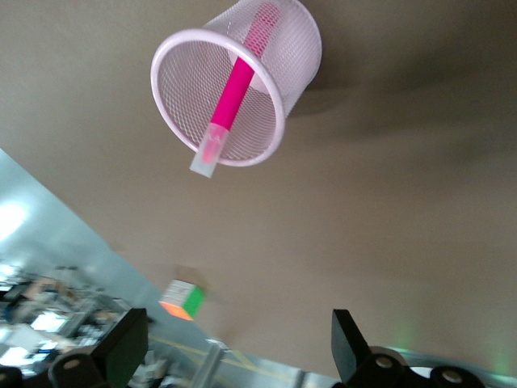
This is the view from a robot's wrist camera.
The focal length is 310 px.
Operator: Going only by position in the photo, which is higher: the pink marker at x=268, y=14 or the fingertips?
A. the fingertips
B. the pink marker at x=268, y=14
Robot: B. the pink marker at x=268, y=14
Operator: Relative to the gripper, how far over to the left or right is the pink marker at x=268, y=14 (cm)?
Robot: Right: 1.5 centimeters.
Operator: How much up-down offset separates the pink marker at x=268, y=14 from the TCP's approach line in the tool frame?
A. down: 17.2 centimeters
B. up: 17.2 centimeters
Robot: B. up: 17.2 centimeters
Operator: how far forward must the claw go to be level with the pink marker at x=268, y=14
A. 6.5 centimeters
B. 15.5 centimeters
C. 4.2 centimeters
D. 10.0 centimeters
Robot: C. 4.2 centimeters
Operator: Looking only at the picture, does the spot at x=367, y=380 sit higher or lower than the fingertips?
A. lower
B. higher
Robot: A. lower
